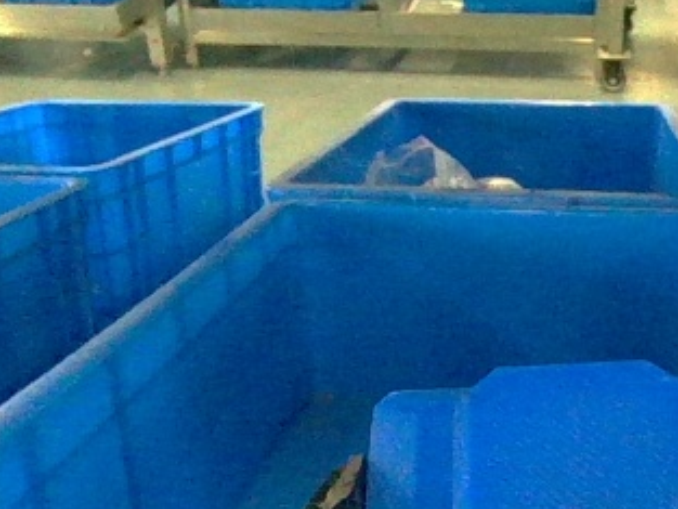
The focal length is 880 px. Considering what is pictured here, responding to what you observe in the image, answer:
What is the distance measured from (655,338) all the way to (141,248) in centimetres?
48.9

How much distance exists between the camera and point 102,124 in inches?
48.04

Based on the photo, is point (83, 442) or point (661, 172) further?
point (661, 172)

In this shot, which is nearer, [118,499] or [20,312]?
[118,499]

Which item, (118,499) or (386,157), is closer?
(118,499)

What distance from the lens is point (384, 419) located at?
9.0 centimetres

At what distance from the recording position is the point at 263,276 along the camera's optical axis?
0.60 meters

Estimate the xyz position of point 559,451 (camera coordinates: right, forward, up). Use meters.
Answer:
(0.019, 0.072, -0.017)

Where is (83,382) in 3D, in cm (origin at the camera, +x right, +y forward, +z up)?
(-10.5, 38.8, -5.4)

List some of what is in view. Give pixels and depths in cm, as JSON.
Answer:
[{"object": "empty blue bin", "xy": [59, 503], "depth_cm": 36.9}]

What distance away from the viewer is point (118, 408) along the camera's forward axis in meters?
0.41

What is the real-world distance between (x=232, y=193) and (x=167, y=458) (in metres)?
0.64

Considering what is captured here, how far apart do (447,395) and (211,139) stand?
0.94 metres

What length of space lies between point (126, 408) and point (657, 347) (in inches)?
15.01

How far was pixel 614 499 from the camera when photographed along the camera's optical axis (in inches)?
2.63

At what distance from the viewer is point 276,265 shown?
62.1 cm

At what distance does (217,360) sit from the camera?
1.706ft

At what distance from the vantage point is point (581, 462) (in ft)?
0.23
